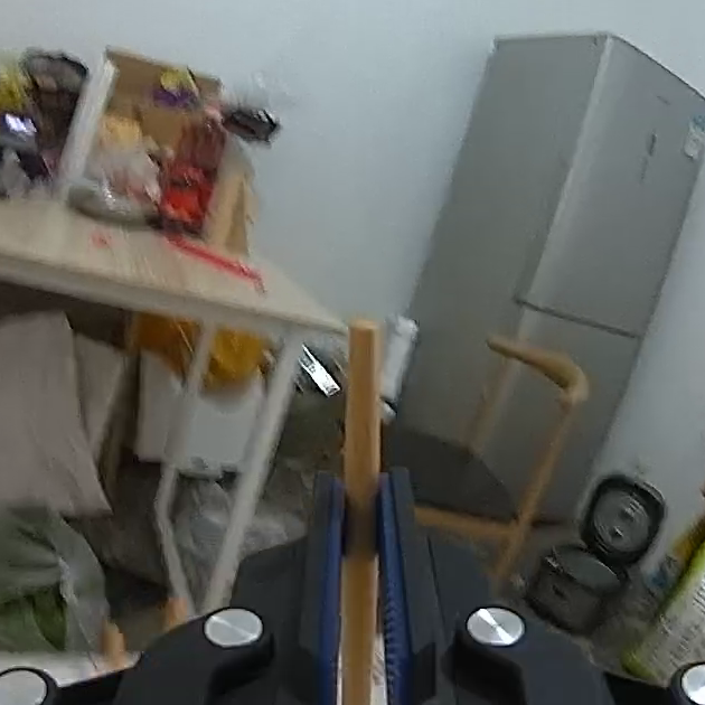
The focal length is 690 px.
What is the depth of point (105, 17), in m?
1.884
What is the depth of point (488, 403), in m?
1.661
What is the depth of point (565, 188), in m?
1.942
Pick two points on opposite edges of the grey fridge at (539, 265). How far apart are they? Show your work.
Actual size ≈ 83.3 cm
Opposite edges: (434, 231), (656, 303)
Size in pixels = √((656 - 434)² + (303 - 231)²) = 233 px
